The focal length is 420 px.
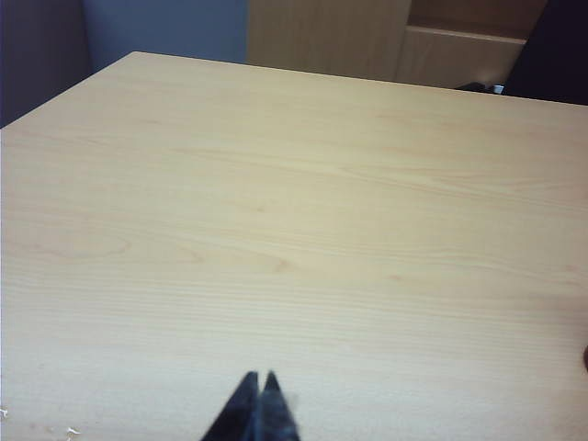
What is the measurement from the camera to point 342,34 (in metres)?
1.45

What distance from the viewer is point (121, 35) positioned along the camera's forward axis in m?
1.67

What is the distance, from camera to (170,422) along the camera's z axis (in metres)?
0.23

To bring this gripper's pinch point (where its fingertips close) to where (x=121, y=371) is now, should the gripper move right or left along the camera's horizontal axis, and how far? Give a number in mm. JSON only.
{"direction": "left", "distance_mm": 99}

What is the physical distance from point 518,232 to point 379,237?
5.90 inches

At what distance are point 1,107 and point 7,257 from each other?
1.21 metres

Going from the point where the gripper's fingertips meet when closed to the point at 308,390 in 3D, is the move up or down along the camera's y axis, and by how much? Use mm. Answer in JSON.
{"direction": "down", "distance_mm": 65}

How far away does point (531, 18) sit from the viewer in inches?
67.01

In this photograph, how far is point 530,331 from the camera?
31.4 cm

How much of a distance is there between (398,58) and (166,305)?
1418 millimetres

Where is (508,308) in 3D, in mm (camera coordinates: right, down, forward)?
(164, 69, 333)

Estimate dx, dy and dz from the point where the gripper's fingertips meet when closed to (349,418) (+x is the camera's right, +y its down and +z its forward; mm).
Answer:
(37, 76, 147)

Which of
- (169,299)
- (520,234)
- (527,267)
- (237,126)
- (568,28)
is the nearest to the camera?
(169,299)

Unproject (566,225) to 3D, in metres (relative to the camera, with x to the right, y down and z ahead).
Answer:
(0.284, 0.004, 0.451)

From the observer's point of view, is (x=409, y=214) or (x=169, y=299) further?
(x=409, y=214)

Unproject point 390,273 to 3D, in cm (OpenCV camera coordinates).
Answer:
(7.6, 4.4, 35.5)

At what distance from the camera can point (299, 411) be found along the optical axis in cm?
24.3

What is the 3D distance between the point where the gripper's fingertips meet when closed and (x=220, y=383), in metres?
0.17

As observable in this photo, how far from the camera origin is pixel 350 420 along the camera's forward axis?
0.791 ft

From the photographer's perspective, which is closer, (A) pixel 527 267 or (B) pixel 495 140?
(A) pixel 527 267

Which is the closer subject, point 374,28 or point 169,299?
point 169,299

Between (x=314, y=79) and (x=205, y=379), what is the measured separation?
2.342 ft

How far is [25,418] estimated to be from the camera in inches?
8.77

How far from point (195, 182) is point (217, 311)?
0.19 meters

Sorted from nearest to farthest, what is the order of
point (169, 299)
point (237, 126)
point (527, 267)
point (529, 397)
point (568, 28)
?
point (529, 397) → point (169, 299) → point (527, 267) → point (237, 126) → point (568, 28)

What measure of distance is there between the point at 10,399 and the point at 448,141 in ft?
1.95

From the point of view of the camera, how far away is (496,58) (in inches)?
58.09
